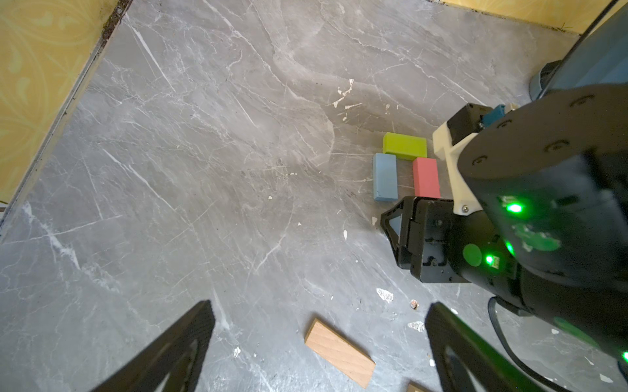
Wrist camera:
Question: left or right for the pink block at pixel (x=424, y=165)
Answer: Right

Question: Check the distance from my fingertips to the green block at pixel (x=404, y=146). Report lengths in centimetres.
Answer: 27.4 cm

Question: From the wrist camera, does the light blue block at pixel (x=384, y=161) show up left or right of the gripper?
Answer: Right

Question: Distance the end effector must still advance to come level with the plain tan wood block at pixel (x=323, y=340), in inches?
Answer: 3.1 in

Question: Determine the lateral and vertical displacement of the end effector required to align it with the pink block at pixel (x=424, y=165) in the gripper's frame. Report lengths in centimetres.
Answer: Right: 15.1 cm, down: 2.1 cm

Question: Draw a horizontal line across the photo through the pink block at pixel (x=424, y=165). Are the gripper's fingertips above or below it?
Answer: Below

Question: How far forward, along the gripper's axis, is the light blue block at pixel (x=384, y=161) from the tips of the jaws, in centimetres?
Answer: 22.4 cm

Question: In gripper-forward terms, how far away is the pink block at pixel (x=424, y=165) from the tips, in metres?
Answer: 0.224 m

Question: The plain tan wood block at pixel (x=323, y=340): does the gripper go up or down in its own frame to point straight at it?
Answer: Down

